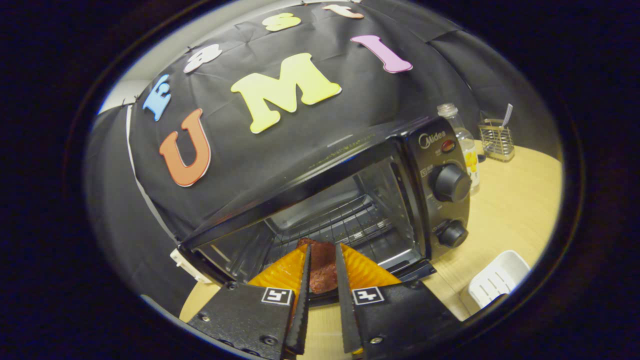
depth of the oven located at (350, 210) ... 0.36 meters
real distance the oven located at (350, 210) to the surface at (195, 238) ... 0.31 meters
range to the surface at (438, 268) ... 0.14 meters
true distance the surface at (366, 221) to the surface at (445, 189) ... 0.20 meters
the surface at (423, 132) camera distance ... 0.10 meters
the surface at (300, 196)/the surface at (361, 115) closer to camera ... The surface at (300, 196)
camera range to the surface at (445, 189) ... 0.11 meters
